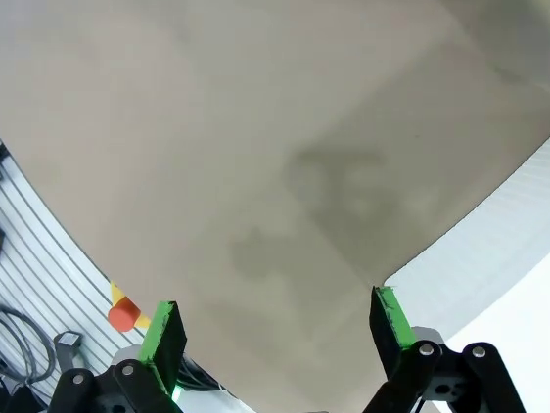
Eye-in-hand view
- is pixel (206, 346) behind pixel (252, 159) depth-wise
Format: JSON
- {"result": true}
- Pixel (526, 55) and pixel (306, 112): distance? Give it in millimeters. No need to be exact. Format: JSON
- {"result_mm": 248}
- At what distance from the camera does pixel (299, 206) appear? Give it in millimeters. No need to be exact. Format: JSON
- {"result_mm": 328}
- Give the depth of pixel (66, 141) relative to the camera. Give it in millimeters. No need to be exact. Format: JSON
- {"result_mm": 318}
